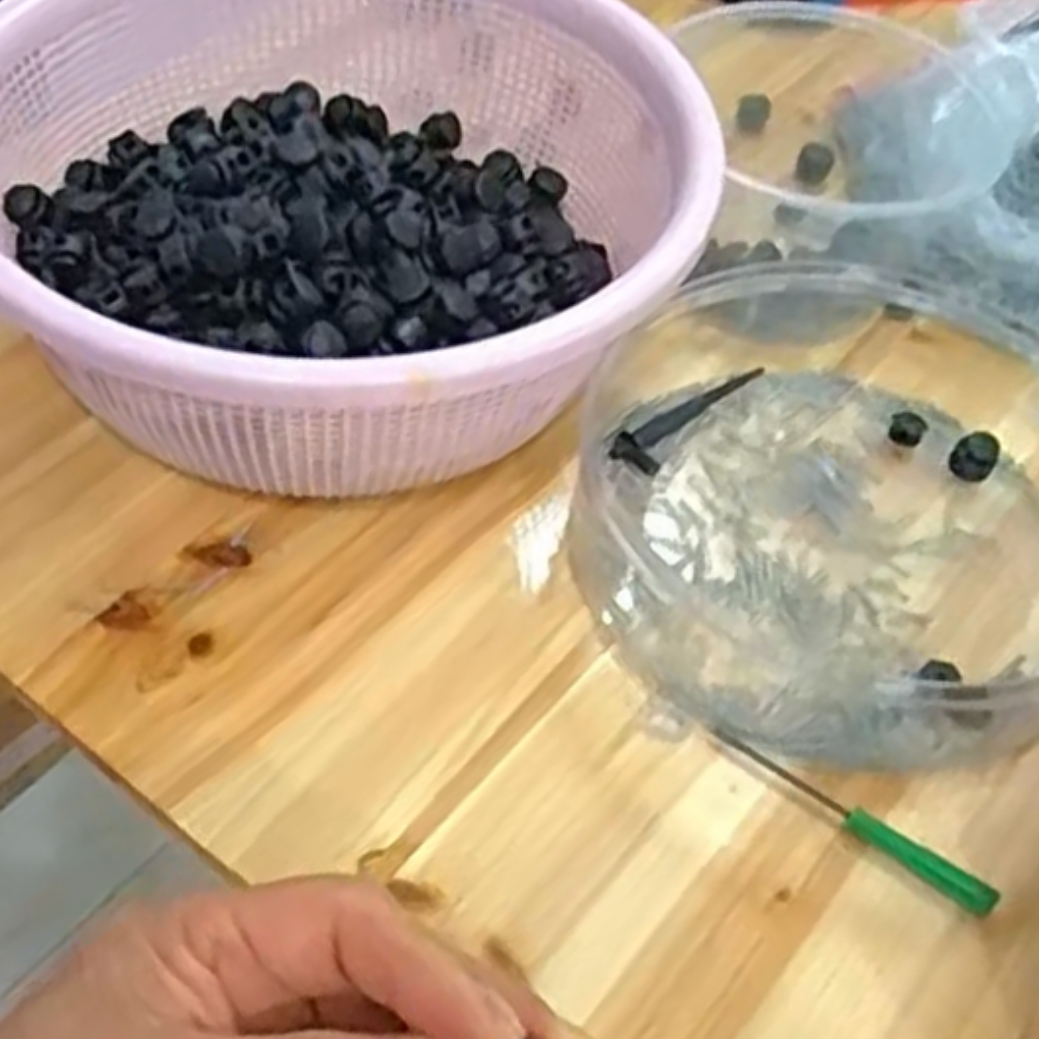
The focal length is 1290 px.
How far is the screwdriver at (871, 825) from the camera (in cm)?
41.1
